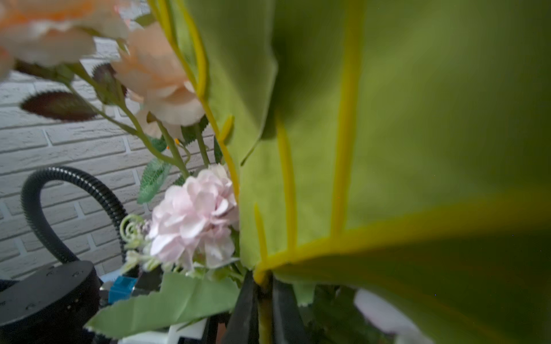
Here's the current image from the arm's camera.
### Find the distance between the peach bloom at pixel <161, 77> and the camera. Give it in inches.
Around 4.0 in.

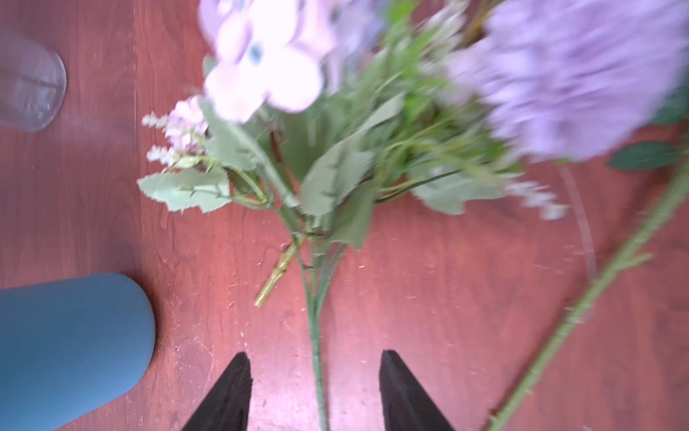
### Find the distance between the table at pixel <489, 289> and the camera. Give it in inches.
Around 7.7 in.

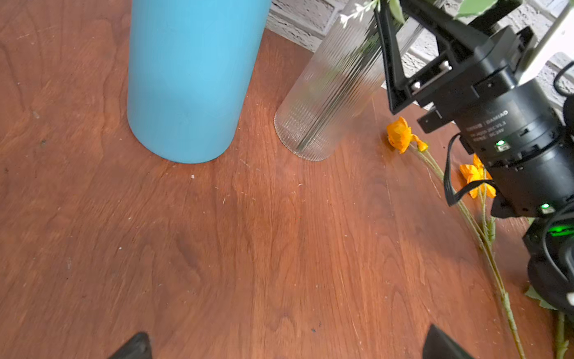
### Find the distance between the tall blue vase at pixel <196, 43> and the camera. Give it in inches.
Around 7.1 in.

